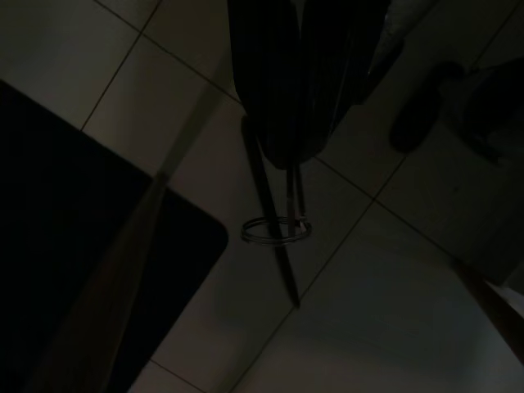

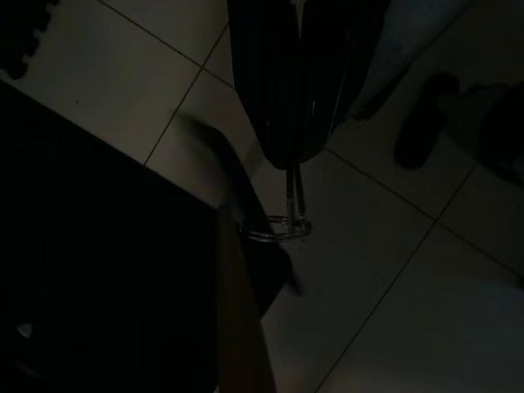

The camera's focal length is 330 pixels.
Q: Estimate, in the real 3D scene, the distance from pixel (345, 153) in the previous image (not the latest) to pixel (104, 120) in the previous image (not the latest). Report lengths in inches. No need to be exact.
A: 18 in
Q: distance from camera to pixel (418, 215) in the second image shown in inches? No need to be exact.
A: 25 in
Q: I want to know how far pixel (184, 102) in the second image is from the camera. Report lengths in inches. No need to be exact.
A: 25 in
